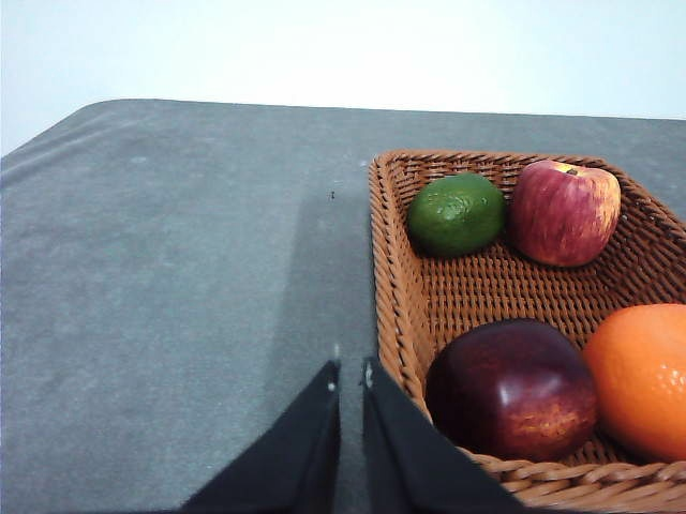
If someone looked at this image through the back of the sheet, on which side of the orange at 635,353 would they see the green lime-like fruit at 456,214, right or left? Right
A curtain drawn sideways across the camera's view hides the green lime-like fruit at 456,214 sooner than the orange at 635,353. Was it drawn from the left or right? Left
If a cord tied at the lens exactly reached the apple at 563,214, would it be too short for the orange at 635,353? No
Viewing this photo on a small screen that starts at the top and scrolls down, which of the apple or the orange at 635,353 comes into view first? The apple
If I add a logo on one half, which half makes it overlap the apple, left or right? Right
